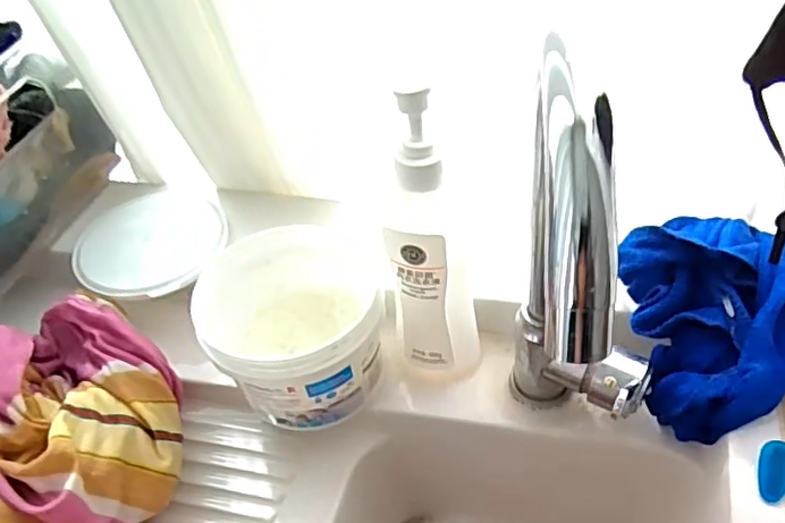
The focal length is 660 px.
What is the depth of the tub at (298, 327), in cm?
48.3
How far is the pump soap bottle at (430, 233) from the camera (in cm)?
43.0
